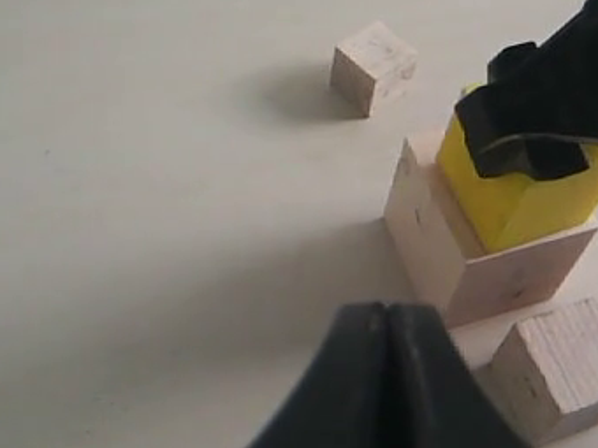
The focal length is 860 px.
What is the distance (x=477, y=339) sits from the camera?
0.485 meters

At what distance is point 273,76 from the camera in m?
0.579

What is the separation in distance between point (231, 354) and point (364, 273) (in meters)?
0.089

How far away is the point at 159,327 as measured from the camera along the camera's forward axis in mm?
475

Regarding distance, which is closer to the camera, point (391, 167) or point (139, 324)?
point (139, 324)

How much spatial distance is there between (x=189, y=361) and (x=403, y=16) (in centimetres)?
30.2

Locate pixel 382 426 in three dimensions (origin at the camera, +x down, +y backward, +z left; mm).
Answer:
(22, -99, -9)

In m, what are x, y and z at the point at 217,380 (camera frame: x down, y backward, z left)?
(0.079, -0.462, 0.041)

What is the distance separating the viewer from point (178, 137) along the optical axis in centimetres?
54.5

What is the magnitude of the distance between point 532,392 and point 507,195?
0.106 meters

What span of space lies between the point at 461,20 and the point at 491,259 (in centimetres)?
26.1

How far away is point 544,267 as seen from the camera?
45.7 cm

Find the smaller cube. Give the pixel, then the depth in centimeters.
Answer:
[565,369], 41.5 centimeters

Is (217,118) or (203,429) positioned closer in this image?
(203,429)

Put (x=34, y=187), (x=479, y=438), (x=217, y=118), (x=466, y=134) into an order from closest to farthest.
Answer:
(x=479, y=438) < (x=466, y=134) < (x=34, y=187) < (x=217, y=118)

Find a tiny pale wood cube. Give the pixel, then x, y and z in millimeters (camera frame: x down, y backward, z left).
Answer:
[373,69], at (-97, -538, -47)

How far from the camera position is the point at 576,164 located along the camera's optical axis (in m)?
0.365

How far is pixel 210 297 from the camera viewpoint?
487 mm

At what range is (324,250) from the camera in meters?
0.508
